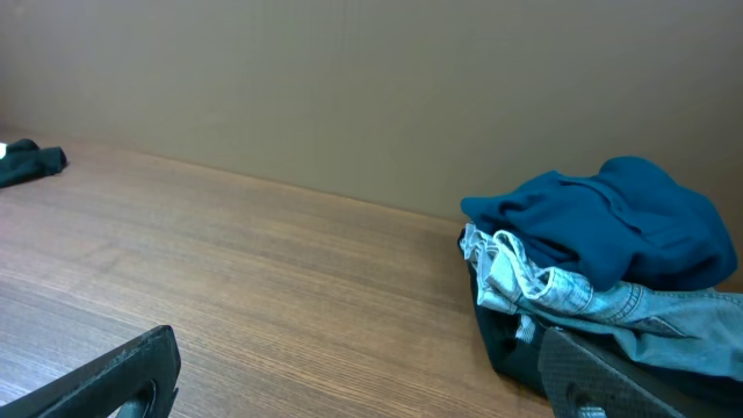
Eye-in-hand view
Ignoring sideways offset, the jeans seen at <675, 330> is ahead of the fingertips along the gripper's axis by 18.5 cm.
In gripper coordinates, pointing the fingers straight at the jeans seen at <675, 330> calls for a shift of 27.1 cm right and 16.4 cm down.
